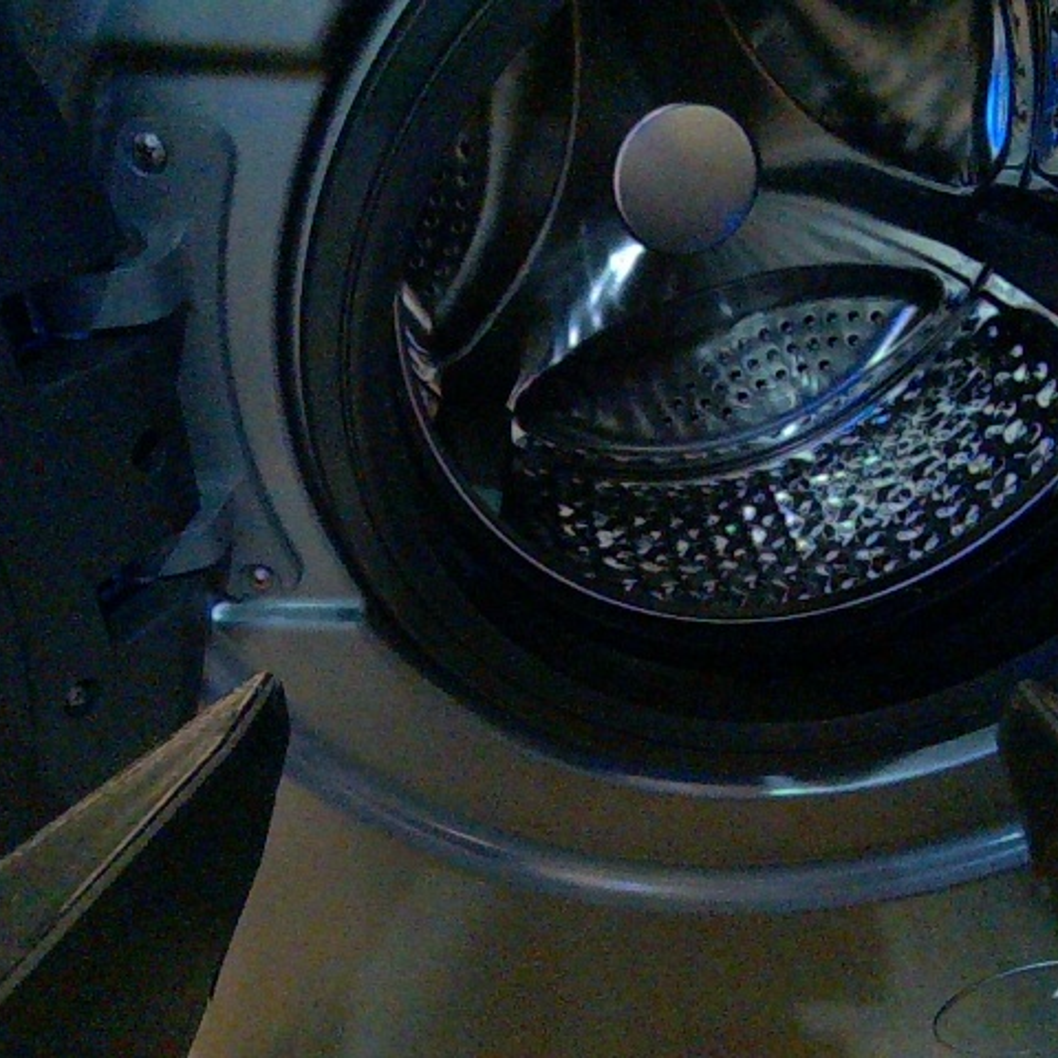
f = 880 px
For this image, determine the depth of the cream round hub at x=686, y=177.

~66.0 cm

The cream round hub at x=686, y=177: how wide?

~11.0 cm

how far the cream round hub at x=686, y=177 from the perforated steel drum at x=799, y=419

~21.9 cm

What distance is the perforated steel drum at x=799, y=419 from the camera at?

~74.6 cm

